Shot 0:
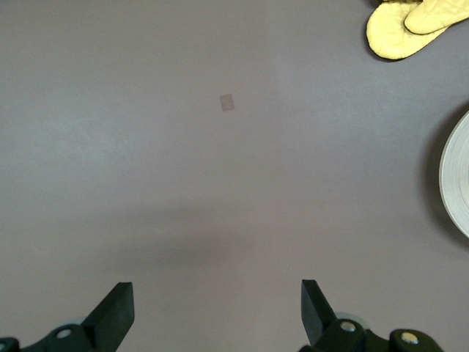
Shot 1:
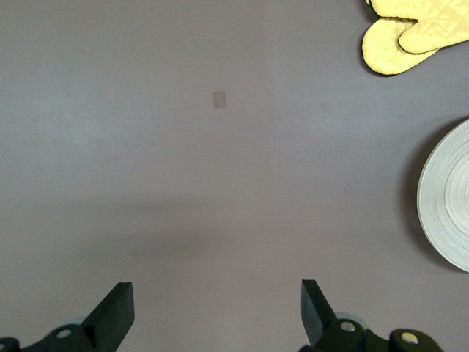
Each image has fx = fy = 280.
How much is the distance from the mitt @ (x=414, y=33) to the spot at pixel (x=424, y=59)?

49 mm

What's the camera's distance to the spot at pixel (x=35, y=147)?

562 mm

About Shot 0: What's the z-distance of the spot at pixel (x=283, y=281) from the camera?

555 mm

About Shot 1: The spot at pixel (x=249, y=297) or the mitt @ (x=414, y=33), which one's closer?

the mitt @ (x=414, y=33)

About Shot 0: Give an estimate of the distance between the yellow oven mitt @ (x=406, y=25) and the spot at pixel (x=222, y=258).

525 mm

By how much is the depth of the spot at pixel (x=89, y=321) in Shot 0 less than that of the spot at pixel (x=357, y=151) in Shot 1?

409 mm

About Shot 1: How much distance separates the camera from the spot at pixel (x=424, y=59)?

489 mm

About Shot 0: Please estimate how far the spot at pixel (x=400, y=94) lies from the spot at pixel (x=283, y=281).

406 mm

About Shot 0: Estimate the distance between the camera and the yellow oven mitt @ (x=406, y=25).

465 mm

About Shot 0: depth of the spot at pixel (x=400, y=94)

499 mm

